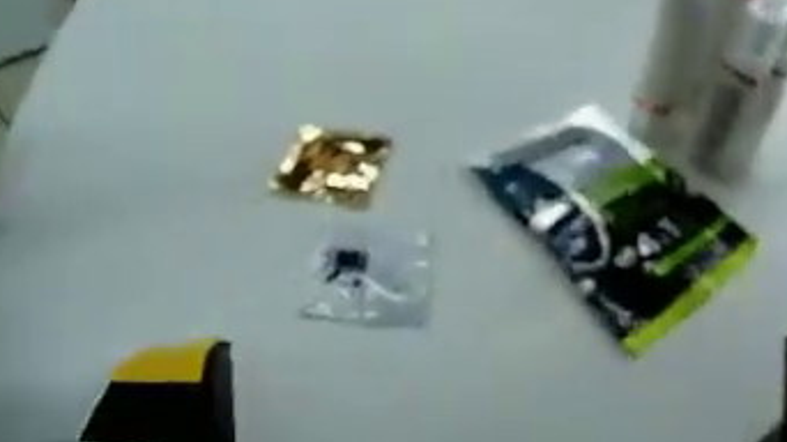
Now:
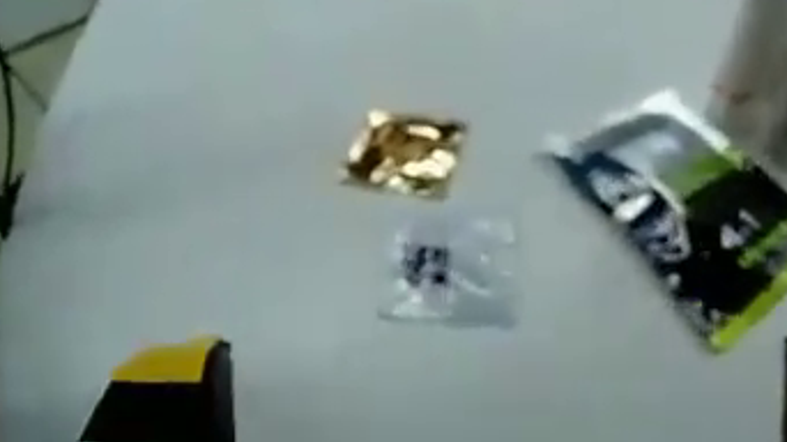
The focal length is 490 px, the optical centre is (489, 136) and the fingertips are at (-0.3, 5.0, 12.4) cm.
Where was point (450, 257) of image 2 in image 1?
[367, 263]
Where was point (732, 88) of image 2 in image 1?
[653, 100]
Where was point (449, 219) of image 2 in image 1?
[369, 228]
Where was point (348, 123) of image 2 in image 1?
[282, 138]
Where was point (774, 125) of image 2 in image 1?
[697, 135]
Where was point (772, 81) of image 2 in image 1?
[692, 92]
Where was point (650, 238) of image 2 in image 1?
[566, 246]
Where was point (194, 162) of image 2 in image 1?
[141, 178]
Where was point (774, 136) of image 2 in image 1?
[698, 147]
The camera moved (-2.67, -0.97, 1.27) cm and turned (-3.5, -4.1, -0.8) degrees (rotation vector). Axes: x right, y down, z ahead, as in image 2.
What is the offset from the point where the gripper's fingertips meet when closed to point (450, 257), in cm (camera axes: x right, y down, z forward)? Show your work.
Same point in image 1: (367, 263)
Lens distortion: too large to triangulate
Estimated depth ≈ 24.0 cm
Right of the camera ≈ -2.0 cm
Down from the camera ≈ 6.1 cm
Offset = (right, down, depth) - fingertips = (-2.0, 6.1, 24.0) - (-0.3, 5.0, 12.4) = (-1.7, 1.1, 11.6) cm
Is that point where the fingertips would close? no
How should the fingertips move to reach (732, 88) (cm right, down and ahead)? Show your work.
Same point in image 1: (653, 100)
Lens distortion: too large to triangulate
Estimated depth ≈ 28.6 cm
Right of the camera ≈ 15.6 cm
Down from the camera ≈ -3.0 cm
Offset = (right, down, depth) - fingertips = (15.6, -3.0, 28.6) - (-0.3, 5.0, 12.4) = (15.9, -8.0, 16.2) cm
Is that point where the fingertips would close? no
